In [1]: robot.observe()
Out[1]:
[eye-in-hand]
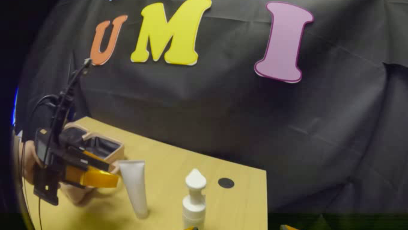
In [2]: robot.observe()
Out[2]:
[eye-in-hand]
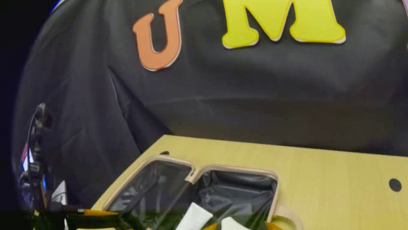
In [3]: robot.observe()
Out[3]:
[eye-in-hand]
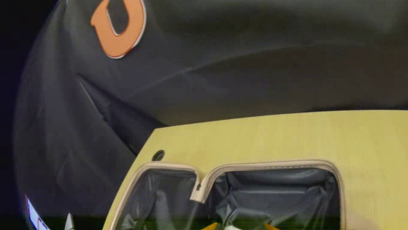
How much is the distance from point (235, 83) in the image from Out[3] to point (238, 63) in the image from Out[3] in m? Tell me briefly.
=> Approximately 0.058m.
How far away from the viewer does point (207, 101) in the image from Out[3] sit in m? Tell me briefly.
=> Close to 0.525m.
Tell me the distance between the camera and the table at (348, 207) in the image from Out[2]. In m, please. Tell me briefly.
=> Estimated at 0.303m.
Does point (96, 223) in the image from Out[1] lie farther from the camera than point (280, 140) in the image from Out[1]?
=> No
